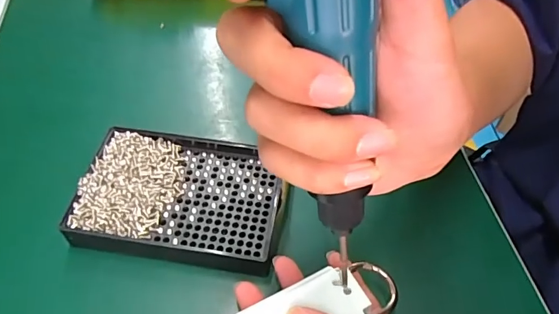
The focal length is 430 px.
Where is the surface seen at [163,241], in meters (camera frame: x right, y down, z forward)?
(-0.076, 0.055, 0.281)

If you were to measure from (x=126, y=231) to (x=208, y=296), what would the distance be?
2.70 inches

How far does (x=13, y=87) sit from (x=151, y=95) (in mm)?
134

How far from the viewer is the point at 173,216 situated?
0.29 m

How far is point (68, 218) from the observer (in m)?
0.28

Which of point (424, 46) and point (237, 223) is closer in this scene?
point (424, 46)

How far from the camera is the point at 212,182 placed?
30.9cm

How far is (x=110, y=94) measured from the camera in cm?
38.5

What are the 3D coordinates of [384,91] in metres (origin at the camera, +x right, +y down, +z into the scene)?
(0.040, -0.025, 0.164)

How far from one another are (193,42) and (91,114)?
12.3cm

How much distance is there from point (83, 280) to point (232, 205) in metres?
0.11

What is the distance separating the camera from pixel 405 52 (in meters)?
0.15

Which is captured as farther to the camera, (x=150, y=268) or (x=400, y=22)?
(x=150, y=268)

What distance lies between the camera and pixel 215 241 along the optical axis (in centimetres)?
28.1

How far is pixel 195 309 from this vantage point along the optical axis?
0.28 m

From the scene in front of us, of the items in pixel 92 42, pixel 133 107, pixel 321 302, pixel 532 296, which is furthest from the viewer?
pixel 92 42

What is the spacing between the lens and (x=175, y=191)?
0.30 metres

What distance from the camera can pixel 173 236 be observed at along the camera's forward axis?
0.28 metres

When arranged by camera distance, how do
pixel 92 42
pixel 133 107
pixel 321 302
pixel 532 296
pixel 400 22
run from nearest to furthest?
pixel 400 22
pixel 321 302
pixel 532 296
pixel 133 107
pixel 92 42

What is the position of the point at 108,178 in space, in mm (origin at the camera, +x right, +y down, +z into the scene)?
(-119, 15, 297)

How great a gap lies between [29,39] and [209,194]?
28.1cm

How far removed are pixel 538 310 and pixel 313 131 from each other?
8.88 inches

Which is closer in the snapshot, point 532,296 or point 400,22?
point 400,22
